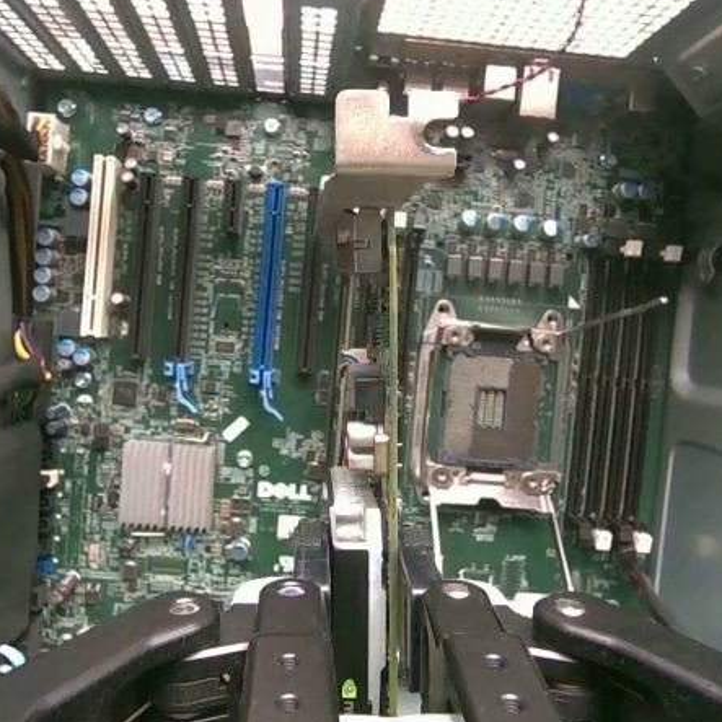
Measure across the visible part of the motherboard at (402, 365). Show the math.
Real size ≈ 30.3 cm
Endpoints: (56, 365), (664, 365)
Size in pixels = 664 − 56 = 608 px
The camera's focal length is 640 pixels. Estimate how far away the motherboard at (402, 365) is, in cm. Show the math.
Depth = focal length × real size / size in pixels = 640 × 30.3 / 608 = 31.9 cm
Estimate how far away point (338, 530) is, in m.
0.135
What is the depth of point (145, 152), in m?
0.313
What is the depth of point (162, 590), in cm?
31.8
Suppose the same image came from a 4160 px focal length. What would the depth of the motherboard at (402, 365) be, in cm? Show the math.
Depth = focal length × real size / size in pixels = 4160 × 30.3 / 608 = 207.3 cm
